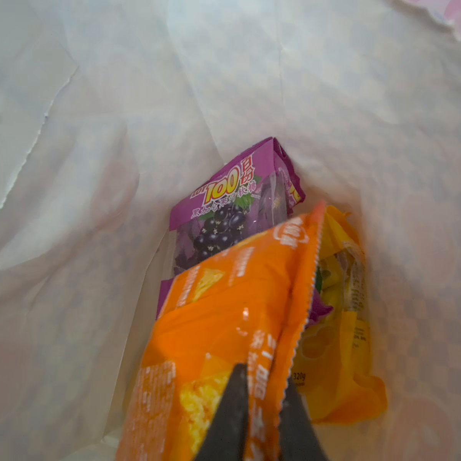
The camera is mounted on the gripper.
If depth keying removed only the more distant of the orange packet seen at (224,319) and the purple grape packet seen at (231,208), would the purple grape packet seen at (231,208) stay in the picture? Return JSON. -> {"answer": "no"}
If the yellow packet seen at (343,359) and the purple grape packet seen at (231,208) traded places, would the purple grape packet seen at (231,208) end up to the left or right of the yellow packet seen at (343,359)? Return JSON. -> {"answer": "right"}
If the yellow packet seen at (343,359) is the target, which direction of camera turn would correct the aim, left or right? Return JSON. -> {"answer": "right"}
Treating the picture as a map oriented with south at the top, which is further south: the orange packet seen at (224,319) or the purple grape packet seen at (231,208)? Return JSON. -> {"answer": "the purple grape packet"}
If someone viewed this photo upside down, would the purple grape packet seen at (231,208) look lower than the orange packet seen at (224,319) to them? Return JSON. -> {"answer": "yes"}
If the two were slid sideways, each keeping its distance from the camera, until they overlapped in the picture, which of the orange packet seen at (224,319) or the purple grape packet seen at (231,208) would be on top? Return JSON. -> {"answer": "the orange packet"}
